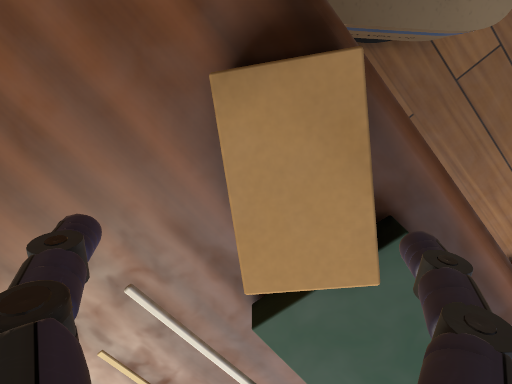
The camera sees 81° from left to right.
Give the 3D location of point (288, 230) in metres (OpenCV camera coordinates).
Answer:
(0.018, 0.022, 0.171)

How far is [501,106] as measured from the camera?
893mm

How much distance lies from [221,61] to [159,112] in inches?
2.01

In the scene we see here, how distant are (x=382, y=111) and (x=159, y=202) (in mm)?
164

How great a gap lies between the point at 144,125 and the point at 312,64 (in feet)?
0.371

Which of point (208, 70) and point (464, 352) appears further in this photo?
point (208, 70)

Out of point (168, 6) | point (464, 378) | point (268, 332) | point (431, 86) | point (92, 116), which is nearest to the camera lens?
point (464, 378)

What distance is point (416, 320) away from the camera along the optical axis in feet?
0.718

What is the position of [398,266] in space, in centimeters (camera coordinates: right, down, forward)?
(9.6, 5.0, 20.3)

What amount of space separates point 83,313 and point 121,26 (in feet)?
0.722

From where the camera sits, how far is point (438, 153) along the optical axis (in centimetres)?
94.0

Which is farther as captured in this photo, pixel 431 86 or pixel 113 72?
pixel 431 86

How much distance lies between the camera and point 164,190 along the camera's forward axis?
213 millimetres

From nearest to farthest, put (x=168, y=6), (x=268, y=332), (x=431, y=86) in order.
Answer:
(x=168, y=6) < (x=268, y=332) < (x=431, y=86)

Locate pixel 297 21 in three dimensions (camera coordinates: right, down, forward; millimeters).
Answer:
(24, -100, 177)

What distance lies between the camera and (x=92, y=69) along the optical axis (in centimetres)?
18.6

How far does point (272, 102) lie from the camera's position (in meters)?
0.159

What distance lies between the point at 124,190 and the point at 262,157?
4.29 inches

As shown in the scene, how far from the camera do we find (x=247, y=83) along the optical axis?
158 mm

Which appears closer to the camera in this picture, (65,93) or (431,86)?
(65,93)

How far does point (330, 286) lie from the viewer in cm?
17.5

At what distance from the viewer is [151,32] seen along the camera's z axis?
0.179m

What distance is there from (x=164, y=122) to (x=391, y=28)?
0.658 m
